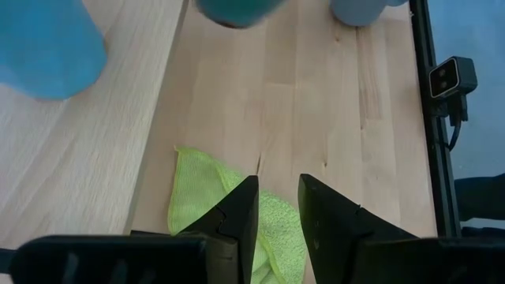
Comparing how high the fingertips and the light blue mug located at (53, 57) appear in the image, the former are lower.
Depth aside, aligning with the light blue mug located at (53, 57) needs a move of 13 cm to the left and 5 cm up.
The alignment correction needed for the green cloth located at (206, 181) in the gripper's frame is 7 cm to the left and 10 cm down.
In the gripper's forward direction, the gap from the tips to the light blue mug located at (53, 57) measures 7 cm.
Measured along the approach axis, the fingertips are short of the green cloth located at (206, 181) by 19 cm.
